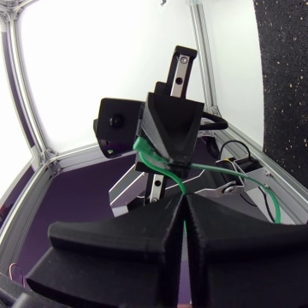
How far would I have to move to get from the surface at (206, 12) to the surface at (252, 110) in a straight line?
(A) 22 cm
(B) 77 cm
(C) 41 cm
(D) 146 cm
(C) 41 cm

How far would I have to move to get from the surface at (78, 126) to the surface at (206, 89) in a straight line?
(A) 12 cm
(B) 26 cm
(C) 6 cm
(D) 55 cm
(D) 55 cm

How far would I have to move to get from the surface at (178, 48) to the surface at (152, 72) in a straight line?
(A) 103 cm
(B) 60 cm
(C) 35 cm
(D) 20 cm
(B) 60 cm

